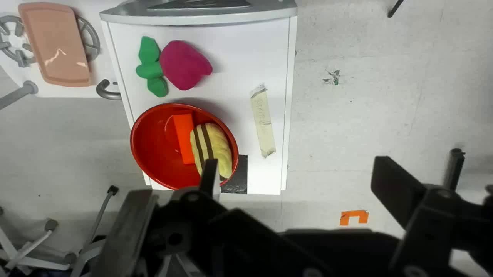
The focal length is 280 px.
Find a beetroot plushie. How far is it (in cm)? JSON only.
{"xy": [185, 65], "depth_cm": 34.5}
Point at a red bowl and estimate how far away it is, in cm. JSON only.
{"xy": [155, 146], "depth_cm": 45.2}
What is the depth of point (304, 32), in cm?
110.0
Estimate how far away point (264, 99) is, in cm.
40.4
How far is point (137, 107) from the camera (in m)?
0.433
